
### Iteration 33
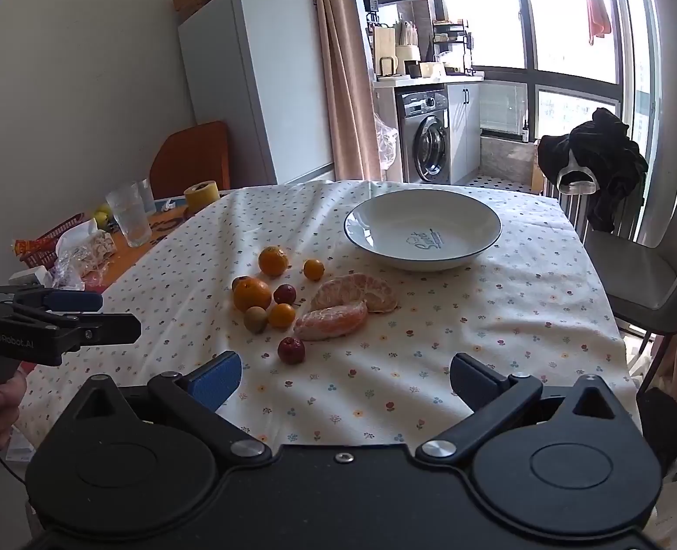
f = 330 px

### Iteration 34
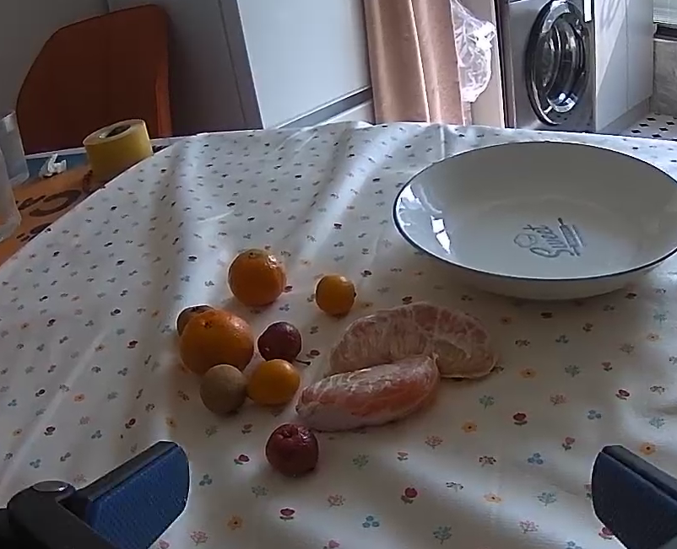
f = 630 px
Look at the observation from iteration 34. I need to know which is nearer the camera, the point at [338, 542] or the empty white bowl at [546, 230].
The point at [338, 542], it seems.

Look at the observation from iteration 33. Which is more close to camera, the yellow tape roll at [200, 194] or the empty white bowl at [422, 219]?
The empty white bowl is closest.

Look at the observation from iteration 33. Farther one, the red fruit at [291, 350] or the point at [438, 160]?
The farther one is the point at [438, 160].

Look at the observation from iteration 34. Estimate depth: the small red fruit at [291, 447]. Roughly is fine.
I'd say 29 cm.

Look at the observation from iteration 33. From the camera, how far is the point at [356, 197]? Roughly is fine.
Looks like 60 cm.

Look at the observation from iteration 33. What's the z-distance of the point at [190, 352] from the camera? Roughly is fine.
Close to 32 cm.

